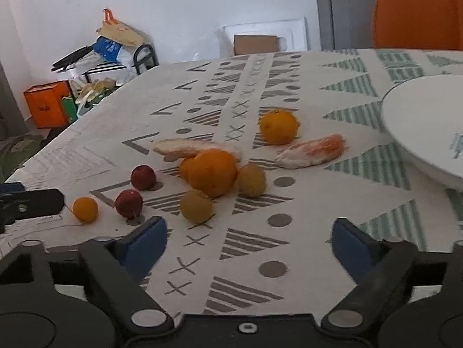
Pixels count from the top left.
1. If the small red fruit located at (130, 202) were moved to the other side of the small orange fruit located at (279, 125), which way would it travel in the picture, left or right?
right
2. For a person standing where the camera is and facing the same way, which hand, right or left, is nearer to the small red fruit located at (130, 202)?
left
